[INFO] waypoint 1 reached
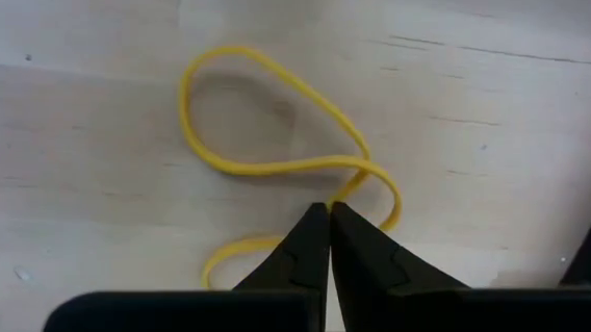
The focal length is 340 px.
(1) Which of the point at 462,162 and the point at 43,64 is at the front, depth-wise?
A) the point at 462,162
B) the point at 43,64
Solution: B) the point at 43,64
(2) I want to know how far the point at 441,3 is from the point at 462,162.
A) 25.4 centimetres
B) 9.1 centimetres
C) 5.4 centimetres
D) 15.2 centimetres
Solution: C) 5.4 centimetres
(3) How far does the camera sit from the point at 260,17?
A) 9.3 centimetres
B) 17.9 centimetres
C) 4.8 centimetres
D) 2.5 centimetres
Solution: A) 9.3 centimetres
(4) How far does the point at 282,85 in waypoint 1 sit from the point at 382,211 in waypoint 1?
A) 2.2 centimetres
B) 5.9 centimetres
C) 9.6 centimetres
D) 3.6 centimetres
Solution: B) 5.9 centimetres
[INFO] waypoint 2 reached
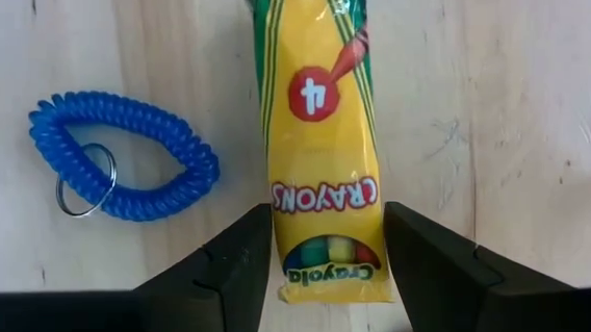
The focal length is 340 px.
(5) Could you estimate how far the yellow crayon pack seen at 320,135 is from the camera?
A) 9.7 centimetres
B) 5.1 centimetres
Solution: A) 9.7 centimetres
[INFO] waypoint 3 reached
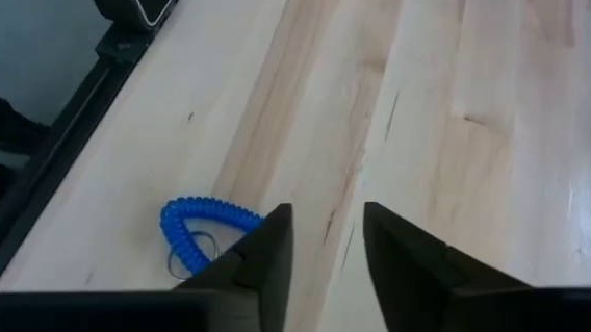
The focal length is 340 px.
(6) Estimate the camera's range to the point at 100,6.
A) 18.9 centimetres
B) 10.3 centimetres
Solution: A) 18.9 centimetres
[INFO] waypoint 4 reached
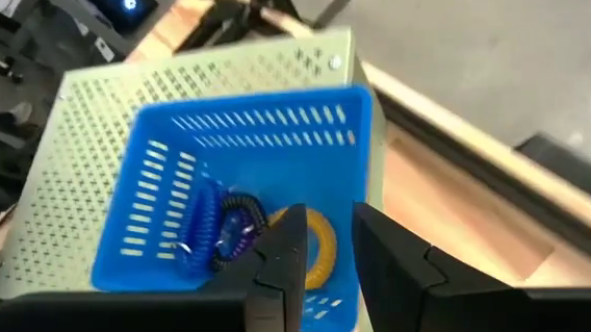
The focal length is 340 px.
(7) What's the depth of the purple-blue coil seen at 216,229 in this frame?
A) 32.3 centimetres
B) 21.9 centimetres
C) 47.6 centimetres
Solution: B) 21.9 centimetres
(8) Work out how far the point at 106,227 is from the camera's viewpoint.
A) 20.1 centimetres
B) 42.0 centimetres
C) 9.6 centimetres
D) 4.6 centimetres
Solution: A) 20.1 centimetres
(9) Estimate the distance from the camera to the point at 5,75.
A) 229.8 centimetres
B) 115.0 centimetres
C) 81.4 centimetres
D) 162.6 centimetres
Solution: A) 229.8 centimetres
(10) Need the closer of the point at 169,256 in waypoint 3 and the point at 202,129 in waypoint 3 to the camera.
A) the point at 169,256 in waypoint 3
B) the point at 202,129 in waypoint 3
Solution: A) the point at 169,256 in waypoint 3
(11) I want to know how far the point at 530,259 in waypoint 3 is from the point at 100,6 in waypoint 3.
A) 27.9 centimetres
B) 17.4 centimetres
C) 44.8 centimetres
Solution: A) 27.9 centimetres
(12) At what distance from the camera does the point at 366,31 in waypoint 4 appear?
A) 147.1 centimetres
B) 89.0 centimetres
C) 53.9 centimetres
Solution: A) 147.1 centimetres
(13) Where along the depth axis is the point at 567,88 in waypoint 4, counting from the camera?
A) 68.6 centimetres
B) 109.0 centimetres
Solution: B) 109.0 centimetres
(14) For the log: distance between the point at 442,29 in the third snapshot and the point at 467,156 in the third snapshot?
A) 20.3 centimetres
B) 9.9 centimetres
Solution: B) 9.9 centimetres
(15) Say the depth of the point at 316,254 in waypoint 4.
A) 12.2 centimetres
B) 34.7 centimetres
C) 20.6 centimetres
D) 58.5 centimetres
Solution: C) 20.6 centimetres
